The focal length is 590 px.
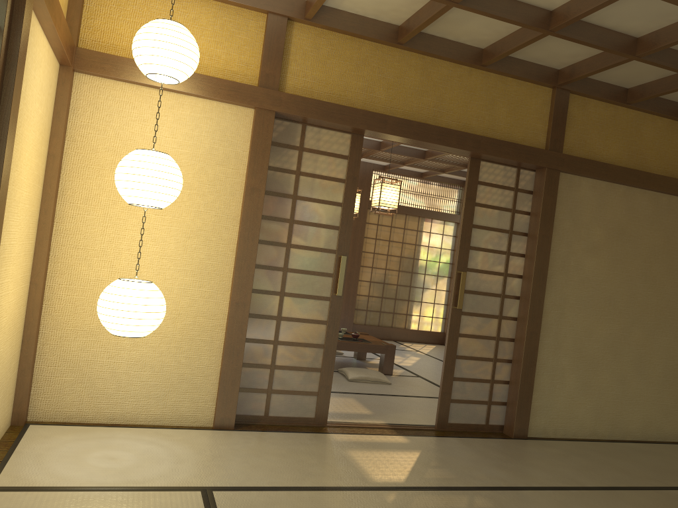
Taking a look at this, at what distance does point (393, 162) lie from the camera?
9.27m

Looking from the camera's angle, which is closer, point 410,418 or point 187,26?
point 187,26

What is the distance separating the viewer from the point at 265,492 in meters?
3.04

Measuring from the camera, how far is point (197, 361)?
402 cm

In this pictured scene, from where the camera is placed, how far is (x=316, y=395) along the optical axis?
4425 mm

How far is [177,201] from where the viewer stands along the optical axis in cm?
395

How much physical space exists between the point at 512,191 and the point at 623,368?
74.1 inches

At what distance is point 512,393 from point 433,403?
98 cm

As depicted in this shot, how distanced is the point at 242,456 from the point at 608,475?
2.53 m

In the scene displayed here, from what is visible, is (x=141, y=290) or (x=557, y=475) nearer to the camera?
(x=141, y=290)

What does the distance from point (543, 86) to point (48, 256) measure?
156 inches

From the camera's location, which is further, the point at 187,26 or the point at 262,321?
the point at 262,321

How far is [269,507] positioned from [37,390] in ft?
5.97

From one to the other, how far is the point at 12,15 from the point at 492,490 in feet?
11.3

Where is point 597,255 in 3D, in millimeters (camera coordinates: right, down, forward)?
(2231, 14, 5066)

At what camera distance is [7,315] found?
3.08 meters

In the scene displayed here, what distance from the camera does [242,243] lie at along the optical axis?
405 cm

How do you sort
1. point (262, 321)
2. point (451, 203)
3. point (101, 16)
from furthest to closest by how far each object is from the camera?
1. point (451, 203)
2. point (262, 321)
3. point (101, 16)

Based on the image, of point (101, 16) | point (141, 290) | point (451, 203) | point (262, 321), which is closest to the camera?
point (141, 290)

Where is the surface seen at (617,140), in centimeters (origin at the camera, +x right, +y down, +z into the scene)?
(242, -99, 510)

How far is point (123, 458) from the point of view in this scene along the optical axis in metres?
3.26

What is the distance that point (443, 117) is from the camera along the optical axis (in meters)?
4.57

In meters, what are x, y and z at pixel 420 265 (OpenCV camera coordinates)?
(1.44, 0.21, 10.45)
